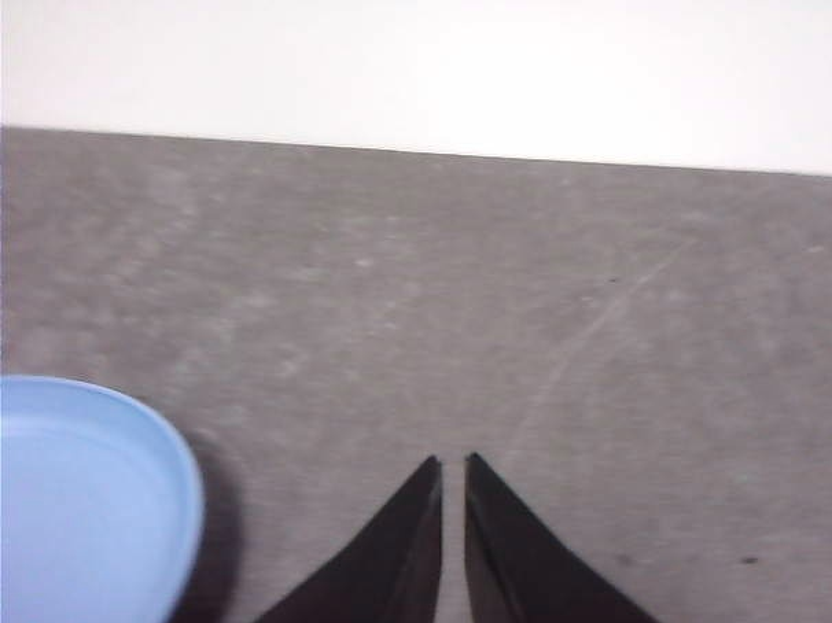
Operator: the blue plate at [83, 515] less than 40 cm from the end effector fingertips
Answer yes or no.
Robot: yes
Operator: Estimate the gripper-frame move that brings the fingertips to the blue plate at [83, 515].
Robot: 15.2 cm to the left, then 9.3 cm down, then 10.7 cm forward
